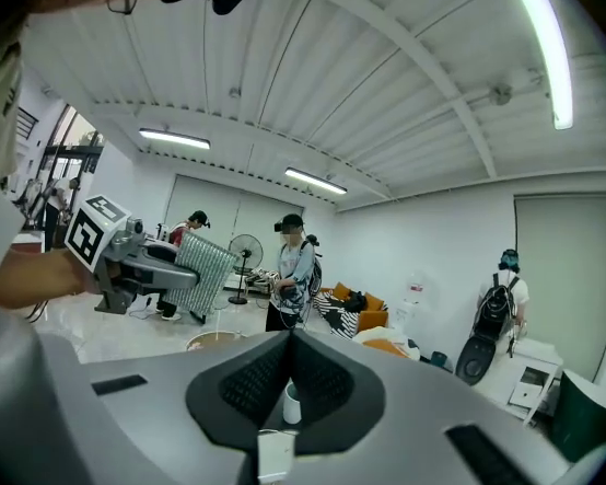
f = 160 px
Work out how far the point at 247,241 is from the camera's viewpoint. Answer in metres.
Maybe 3.323 m.
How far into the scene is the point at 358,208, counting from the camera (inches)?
164.0 in.
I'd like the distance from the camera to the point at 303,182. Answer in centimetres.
It's 390.7 cm away.
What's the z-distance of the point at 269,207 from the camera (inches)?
Estimated at 176.2 in.
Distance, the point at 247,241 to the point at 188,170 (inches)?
Around 98.4 in, point to point.
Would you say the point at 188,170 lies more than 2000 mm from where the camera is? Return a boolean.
true
